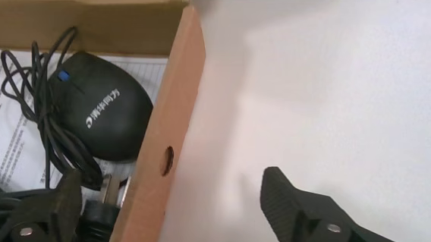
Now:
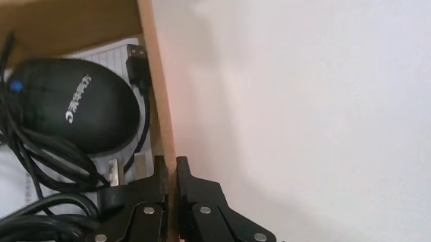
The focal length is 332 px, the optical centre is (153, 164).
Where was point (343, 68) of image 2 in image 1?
[319, 94]
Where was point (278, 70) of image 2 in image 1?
[259, 96]
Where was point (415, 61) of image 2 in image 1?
[385, 87]
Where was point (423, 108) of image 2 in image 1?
[394, 131]
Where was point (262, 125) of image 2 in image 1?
[244, 148]
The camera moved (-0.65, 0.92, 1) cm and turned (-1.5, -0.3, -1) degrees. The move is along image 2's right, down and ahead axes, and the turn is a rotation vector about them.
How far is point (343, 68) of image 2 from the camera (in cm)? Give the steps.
In image 1: (319, 94)
Lens distortion: small
Without the rotation = (319, 94) rotated by (1.5, 0.3, 1) degrees = (323, 88)
Disparity in x = 323 − 343 = -20 px
Pixels from centre = 323 − 153 = 170 px
Depth = (focal length × move right − pixels from centre × move ahead) / disparity = (332 × (-0.65) − 170 × 1) / (-20) = (-215.8 − 170) / (-20) = -385.8 / (-20) = 19.3 cm
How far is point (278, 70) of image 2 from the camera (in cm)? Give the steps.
In image 1: (259, 96)
Lens distortion: small
Without the rotation = (259, 96) rotated by (1.5, 0.3, 1) degrees = (263, 89)
Disparity in y = 89 − 70 = 19 px
Pixels from centre = 89 − 164 = -75 px
Depth = (focal length × move down − pixels from centre × move ahead) / disparity = (332 × 0.92 − (-75) × 1) / 19 = (305.44 − (-75)) / 19 = 380.44 / 19 = 20.0 cm
